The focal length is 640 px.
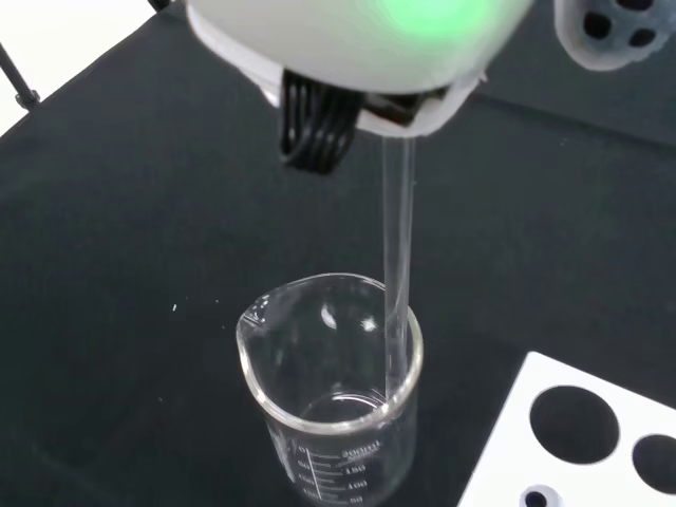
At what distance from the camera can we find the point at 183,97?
501 millimetres

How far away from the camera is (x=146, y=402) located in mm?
339

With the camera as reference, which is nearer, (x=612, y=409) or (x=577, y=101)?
(x=612, y=409)

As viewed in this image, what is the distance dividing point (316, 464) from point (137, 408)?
0.130 m

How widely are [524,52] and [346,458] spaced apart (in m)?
0.378

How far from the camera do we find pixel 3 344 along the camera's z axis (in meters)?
0.369

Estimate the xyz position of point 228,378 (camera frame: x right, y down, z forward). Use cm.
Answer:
(-6.0, 6.6, 34.4)

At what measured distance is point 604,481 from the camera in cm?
21.1

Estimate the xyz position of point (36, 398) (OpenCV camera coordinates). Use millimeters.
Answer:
(-161, 77, 345)

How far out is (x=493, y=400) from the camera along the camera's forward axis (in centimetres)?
32.4

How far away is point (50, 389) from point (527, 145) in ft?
1.082

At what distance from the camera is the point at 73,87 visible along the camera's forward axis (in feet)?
1.705

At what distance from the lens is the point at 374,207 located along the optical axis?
0.414 metres

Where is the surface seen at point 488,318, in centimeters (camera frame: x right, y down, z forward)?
(8.1, 3.5, 35.4)

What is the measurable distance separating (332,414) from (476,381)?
0.078 metres

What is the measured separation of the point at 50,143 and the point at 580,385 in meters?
0.408

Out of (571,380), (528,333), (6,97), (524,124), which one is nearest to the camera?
(571,380)

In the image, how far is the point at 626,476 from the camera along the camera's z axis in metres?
0.211

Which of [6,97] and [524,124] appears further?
[6,97]

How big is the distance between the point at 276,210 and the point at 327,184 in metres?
0.040

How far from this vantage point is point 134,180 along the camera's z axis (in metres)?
0.447

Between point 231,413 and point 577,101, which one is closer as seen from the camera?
point 231,413

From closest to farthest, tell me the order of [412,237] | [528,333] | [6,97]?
[528,333] → [412,237] → [6,97]
